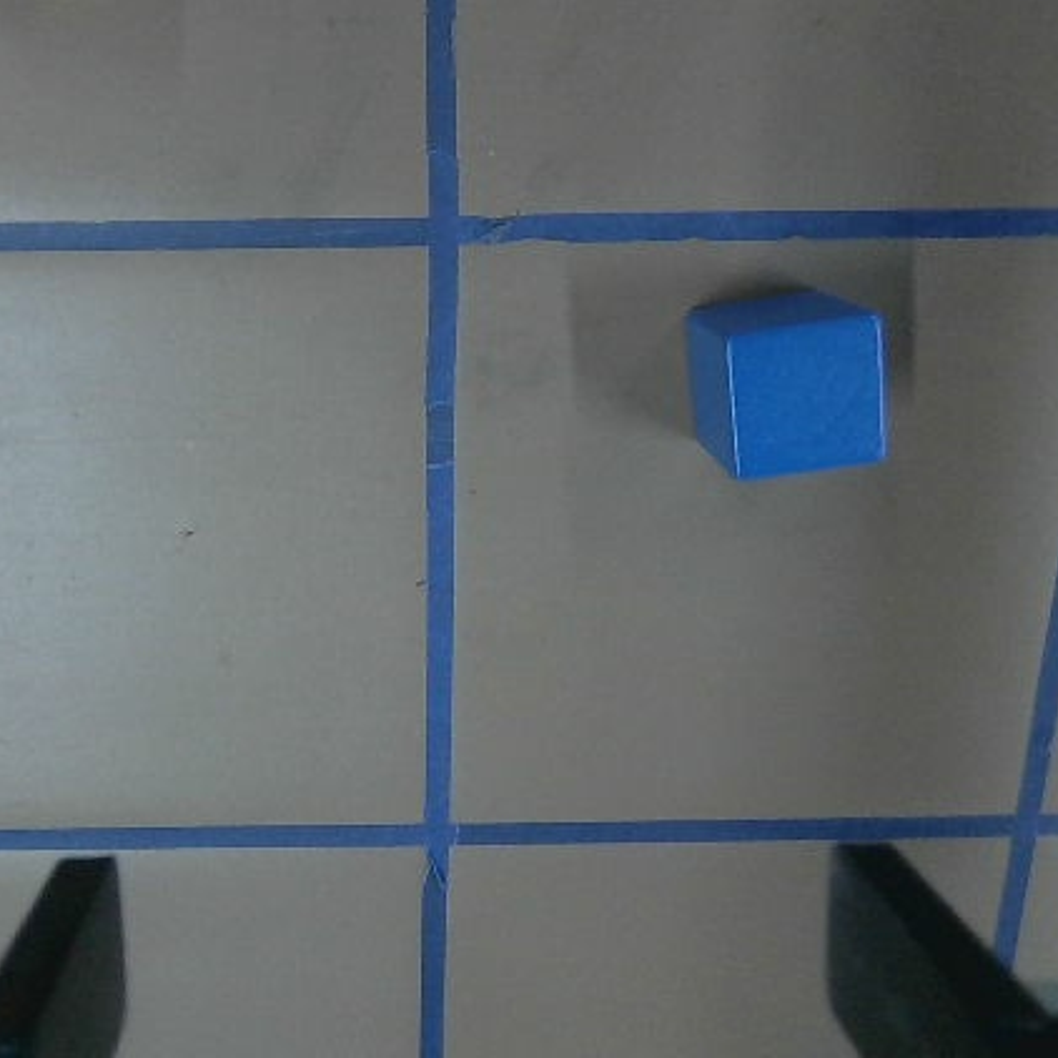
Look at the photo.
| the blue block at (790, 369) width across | 6 cm |
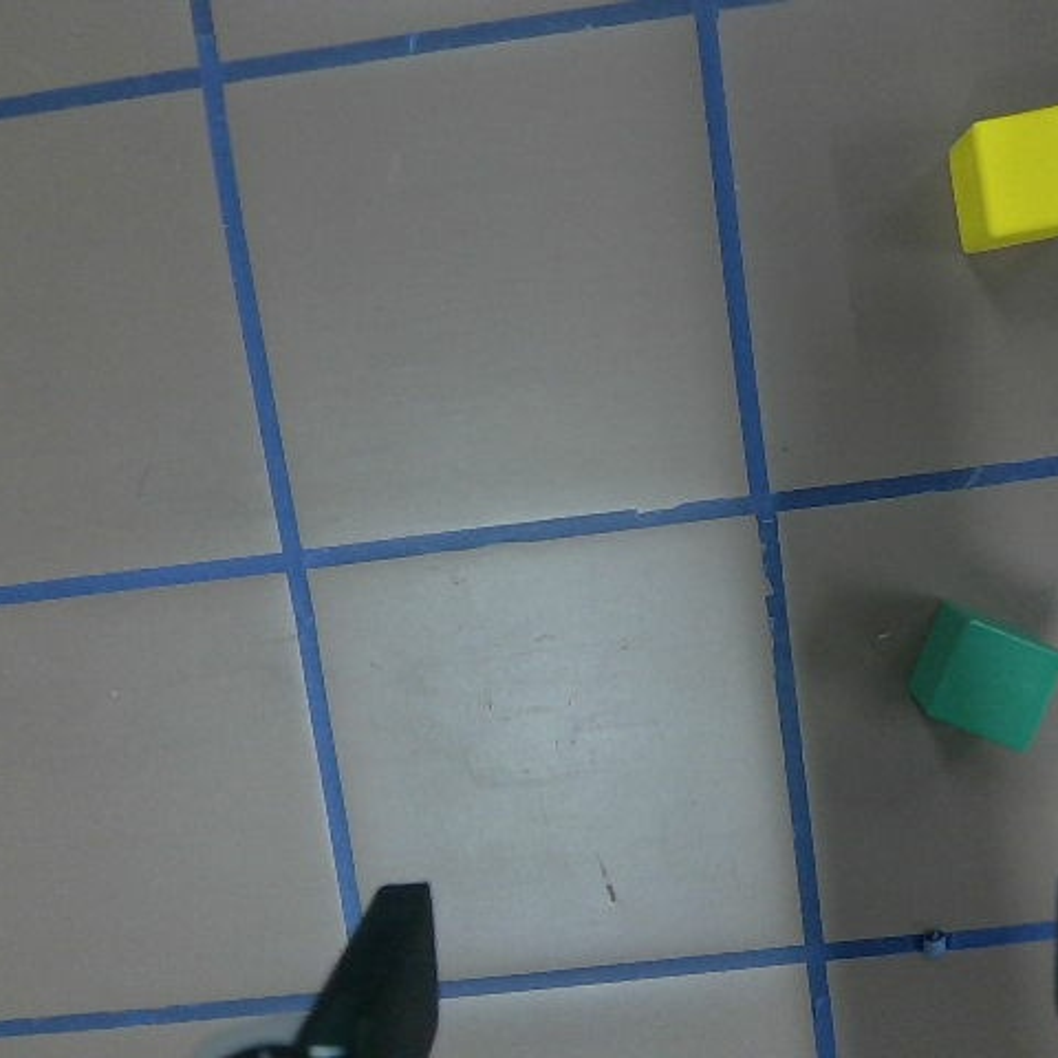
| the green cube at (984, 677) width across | 6 cm |
